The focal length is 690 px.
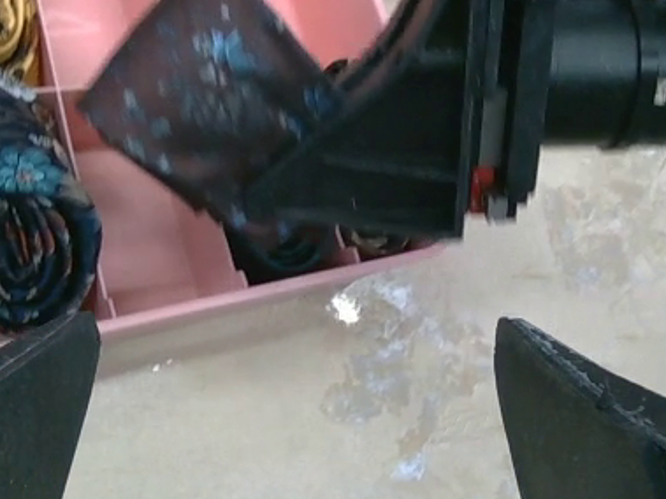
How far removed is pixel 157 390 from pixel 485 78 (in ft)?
0.774

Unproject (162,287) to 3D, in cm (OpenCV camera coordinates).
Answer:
(-9.2, 2.0, 36.9)

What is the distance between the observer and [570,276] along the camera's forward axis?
49.6cm

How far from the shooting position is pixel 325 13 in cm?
42.8

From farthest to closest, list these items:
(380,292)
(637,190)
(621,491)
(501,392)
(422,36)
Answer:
(637,190), (380,292), (422,36), (501,392), (621,491)

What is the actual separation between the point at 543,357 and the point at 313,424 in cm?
28.2

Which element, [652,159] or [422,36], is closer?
[422,36]

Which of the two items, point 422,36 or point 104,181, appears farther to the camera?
point 104,181

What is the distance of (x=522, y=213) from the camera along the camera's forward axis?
0.496 metres

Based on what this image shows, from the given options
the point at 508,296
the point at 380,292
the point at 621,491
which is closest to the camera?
the point at 621,491

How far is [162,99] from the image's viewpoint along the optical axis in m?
0.225

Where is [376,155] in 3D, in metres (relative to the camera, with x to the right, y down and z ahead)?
(0.015, -0.033, 0.236)

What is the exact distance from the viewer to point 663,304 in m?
0.527

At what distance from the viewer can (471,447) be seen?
16.63 inches

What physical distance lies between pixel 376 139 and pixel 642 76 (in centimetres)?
8.9

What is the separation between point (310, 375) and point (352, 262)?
3.50 inches

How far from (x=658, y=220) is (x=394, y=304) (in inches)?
10.39

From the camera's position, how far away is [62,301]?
0.977ft

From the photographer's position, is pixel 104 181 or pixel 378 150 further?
pixel 104 181

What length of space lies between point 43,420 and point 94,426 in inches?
9.28

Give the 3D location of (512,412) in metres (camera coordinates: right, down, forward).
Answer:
(0.035, 0.032, 0.136)

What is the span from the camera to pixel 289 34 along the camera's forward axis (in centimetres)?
22.4

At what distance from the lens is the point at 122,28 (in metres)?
0.402
